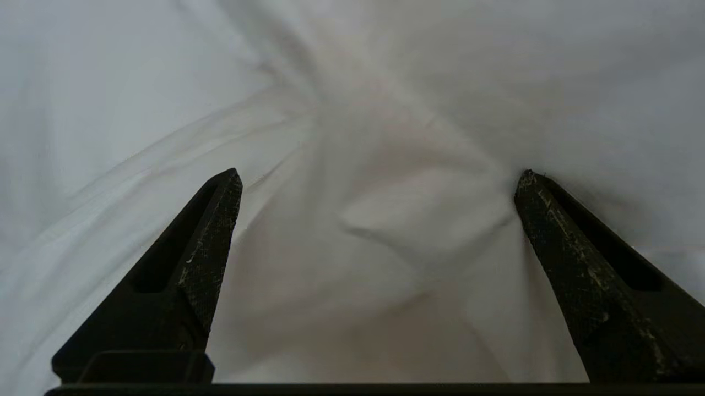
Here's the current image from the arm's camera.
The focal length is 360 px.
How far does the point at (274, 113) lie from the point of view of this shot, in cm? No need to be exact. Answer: 16 centimetres.
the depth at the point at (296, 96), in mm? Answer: 158 millimetres.
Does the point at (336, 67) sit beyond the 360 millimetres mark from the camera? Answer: No.
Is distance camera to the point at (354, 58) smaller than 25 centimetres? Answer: Yes.
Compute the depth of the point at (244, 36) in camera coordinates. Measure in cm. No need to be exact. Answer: 16 centimetres.
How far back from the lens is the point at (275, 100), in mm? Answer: 159 millimetres.
